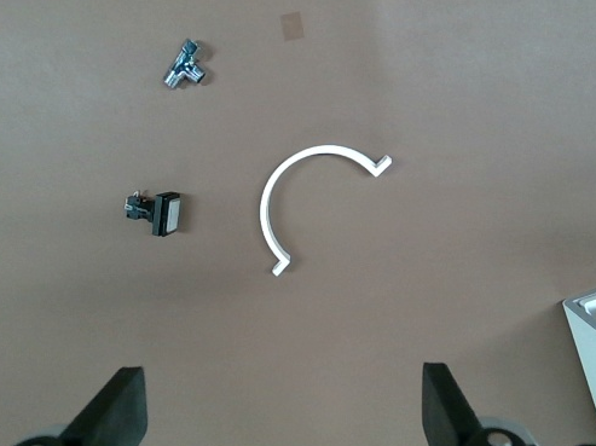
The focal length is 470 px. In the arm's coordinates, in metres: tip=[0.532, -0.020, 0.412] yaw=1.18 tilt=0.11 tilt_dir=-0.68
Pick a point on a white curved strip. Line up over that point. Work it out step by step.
White curved strip: at (375, 167)
Spot straight below the gripper: (317, 182)
Error right in the image ≈ 0.068 m
Error up in the image ≈ 0.021 m
Image right, in the arm's axes = (cos(yaw), sin(yaw)) = (cos(1.18), sin(1.18)) = (0.381, 0.925)
Image up, in the arm's axes = (-sin(yaw), cos(yaw)) = (-0.925, 0.381)
Move = error right · image right + error up · image up = 0.068 · (0.381, 0.925) + 0.021 · (-0.925, 0.381) = (0.006, 0.071) m
Target = tip + move = (0.532, -0.020) + (0.006, 0.071) = (0.538, 0.051) m
Distance to move = √(0.006² + 0.071²) = 0.071 m
Already lined up (within 0.02 m)? 0.071 ≥ 0.02, so no
